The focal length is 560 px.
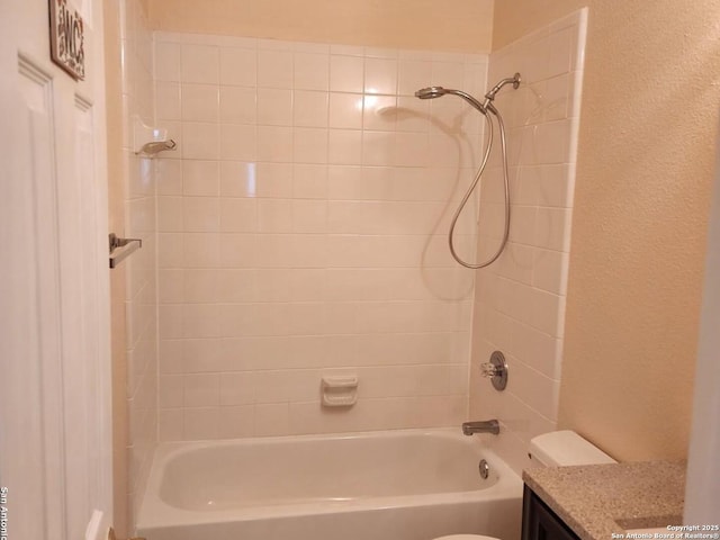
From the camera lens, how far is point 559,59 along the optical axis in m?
1.81

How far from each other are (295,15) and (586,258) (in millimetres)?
1481

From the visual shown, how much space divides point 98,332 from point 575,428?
1.47 metres

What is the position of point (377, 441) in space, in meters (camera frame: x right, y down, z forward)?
(0.08, 0.77, 2.49)

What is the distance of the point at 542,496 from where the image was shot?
1232 mm

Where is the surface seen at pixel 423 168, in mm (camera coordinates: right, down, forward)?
(277, -443, 2418)

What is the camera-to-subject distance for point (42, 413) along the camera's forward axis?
23.4 inches

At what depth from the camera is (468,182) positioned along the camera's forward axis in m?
2.47

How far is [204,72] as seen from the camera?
7.22ft

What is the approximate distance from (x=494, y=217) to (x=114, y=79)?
1.50 m

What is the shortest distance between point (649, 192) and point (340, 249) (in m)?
1.28

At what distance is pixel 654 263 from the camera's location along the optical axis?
4.69 ft

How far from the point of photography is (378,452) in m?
2.49

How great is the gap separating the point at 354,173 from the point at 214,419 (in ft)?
3.98

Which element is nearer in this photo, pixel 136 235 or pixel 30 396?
pixel 30 396

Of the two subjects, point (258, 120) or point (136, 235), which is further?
point (258, 120)

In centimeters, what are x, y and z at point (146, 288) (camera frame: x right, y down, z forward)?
(-78, 7, 204)

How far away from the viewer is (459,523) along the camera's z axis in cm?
195

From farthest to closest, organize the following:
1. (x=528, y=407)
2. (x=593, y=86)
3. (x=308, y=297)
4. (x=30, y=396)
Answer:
(x=308, y=297) > (x=528, y=407) > (x=593, y=86) > (x=30, y=396)

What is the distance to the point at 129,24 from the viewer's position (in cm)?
172

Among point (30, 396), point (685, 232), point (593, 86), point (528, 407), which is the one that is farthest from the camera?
point (528, 407)

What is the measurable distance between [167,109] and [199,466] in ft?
4.80

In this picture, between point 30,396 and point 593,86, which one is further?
point 593,86
